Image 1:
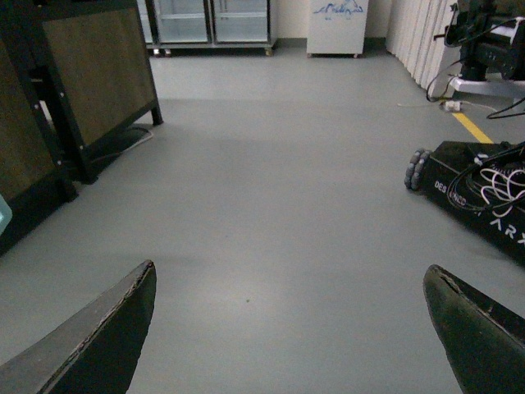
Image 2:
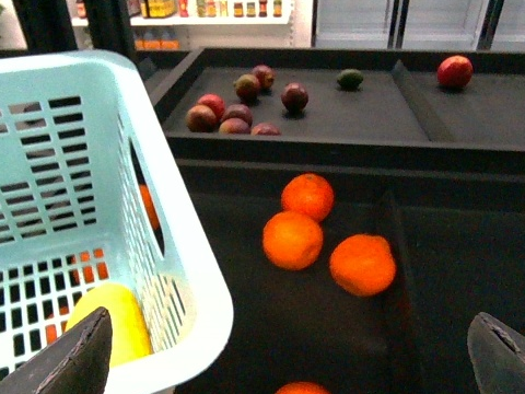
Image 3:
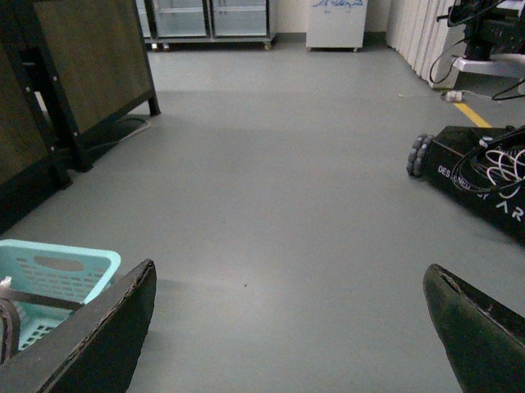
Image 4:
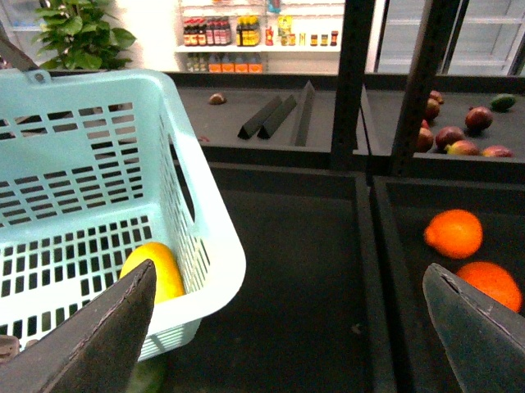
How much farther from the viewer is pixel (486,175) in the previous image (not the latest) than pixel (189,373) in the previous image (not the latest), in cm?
23.8
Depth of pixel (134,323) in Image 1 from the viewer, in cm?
8.4
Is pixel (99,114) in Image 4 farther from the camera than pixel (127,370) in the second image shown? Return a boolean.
True
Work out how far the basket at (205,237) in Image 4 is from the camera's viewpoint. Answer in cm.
24.3
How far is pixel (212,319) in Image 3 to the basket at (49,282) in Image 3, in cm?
34.1
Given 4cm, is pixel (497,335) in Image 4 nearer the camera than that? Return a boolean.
False
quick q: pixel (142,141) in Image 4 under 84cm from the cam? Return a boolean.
True
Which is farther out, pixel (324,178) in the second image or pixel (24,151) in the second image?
pixel (324,178) in the second image
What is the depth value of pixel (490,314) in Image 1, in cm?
7.5
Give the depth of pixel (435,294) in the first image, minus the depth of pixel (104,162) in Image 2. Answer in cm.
-31.0
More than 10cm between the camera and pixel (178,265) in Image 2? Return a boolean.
True
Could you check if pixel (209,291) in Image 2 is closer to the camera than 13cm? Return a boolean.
False
